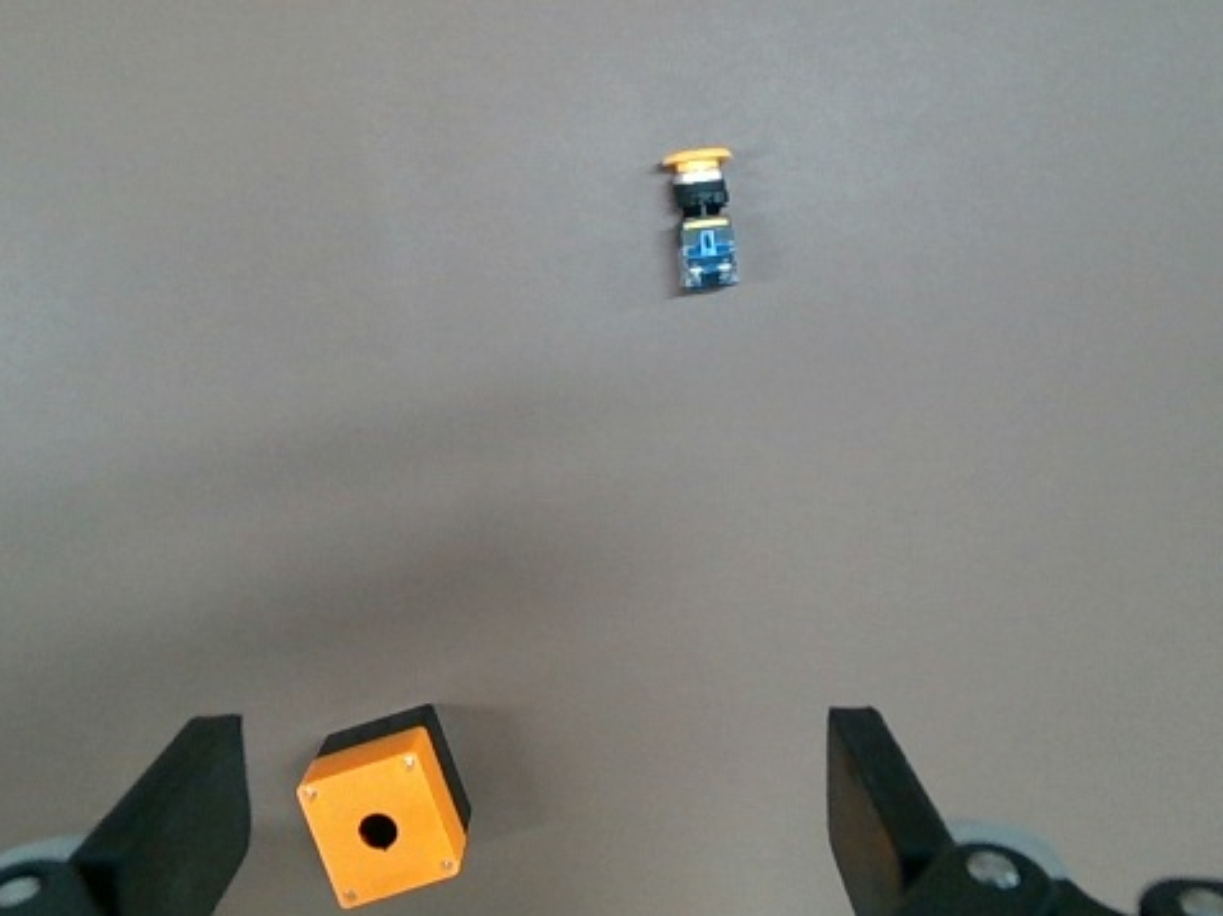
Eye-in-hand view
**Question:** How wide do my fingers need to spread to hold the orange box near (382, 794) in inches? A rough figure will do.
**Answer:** 3 inches

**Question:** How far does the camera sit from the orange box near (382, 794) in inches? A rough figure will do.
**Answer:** 22 inches

